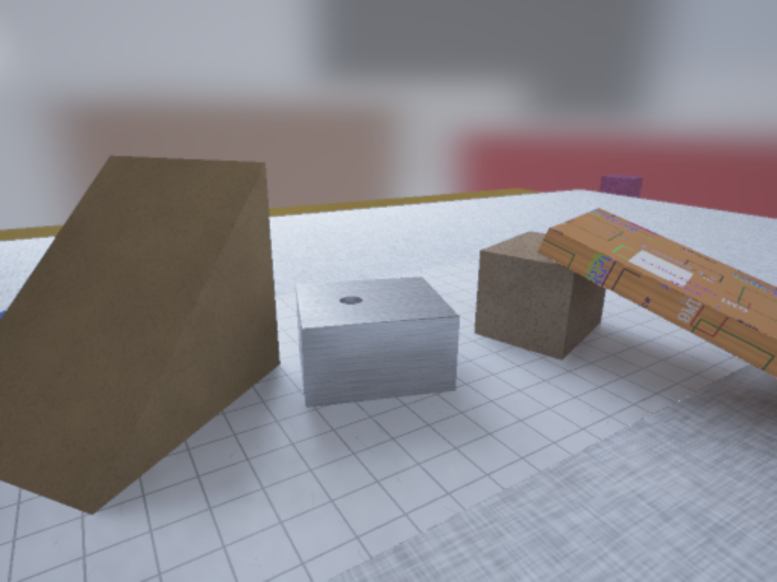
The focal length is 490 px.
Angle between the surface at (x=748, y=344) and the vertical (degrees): 0 deg
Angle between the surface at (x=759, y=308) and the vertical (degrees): 72 deg
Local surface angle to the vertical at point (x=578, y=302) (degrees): 0 deg
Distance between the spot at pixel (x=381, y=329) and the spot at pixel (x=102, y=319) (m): 0.127 m
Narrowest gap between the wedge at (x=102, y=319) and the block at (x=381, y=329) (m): 0.011 m
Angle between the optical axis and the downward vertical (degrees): 71 deg
